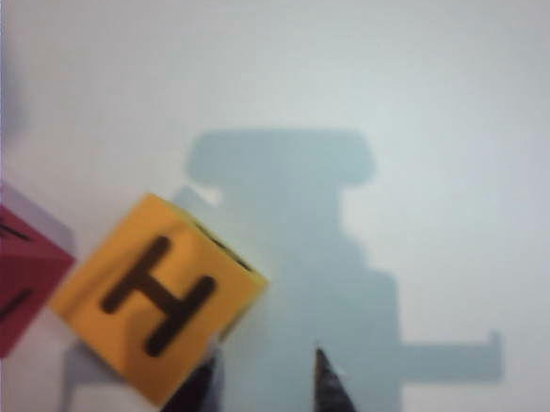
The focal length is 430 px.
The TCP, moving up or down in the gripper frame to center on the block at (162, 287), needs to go 2.0 centimetres down.
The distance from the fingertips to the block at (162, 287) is 6.2 centimetres.
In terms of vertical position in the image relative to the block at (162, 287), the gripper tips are further down.
